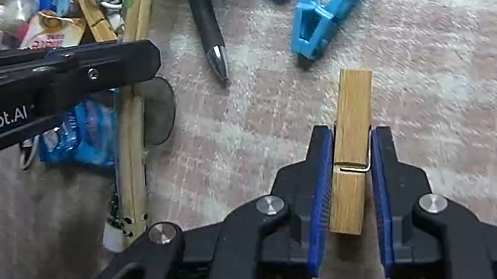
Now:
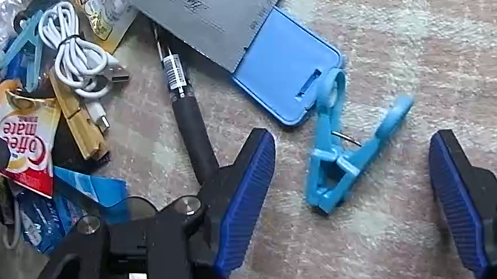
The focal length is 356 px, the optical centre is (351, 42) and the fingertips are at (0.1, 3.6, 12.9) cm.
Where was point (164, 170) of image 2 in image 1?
[176, 54]
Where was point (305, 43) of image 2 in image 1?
out of view
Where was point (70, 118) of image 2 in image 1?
[94, 26]
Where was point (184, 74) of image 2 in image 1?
out of view
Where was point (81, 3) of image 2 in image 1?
out of view
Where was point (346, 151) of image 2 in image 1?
[323, 4]
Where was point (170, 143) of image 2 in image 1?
[183, 31]
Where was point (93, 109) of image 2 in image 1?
[114, 19]
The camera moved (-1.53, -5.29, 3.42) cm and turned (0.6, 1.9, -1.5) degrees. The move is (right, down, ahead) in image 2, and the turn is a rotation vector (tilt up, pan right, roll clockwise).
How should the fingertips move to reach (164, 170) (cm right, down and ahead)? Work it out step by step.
Match in image 1: (176, 54)
Lens distortion: too large to triangulate
Estimated depth ~ 13.9 cm
Right of the camera ~ -8.6 cm
Down from the camera ~ 5.9 cm
From the fingertips = (right, down, depth) - fingertips = (-8.6, 5.9, 13.9) - (0.1, 3.6, 12.9) = (-8.7, 2.3, 1.0) cm
Would closing now pinch that exact spot? no
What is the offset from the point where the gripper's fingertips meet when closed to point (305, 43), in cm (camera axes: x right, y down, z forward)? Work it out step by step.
Match in image 1: out of view, so can't triangulate
Estimated depth ~ 13.9 cm
Right of the camera = (x - centre x) * depth / focal length = (305 - 351) * 13.9 / 356 = -1.8 cm
Down from the camera = (y - centre y) * depth / focal length = (43 - 42) * 13.9 / 356 = 0.0 cm
From the fingertips = (right, down, depth) - fingertips = (-1.8, 0.0, 13.9) - (0.1, 3.6, 12.9) = (-1.9, -3.6, 1.0) cm
Would closing now pinch that exact spot? no
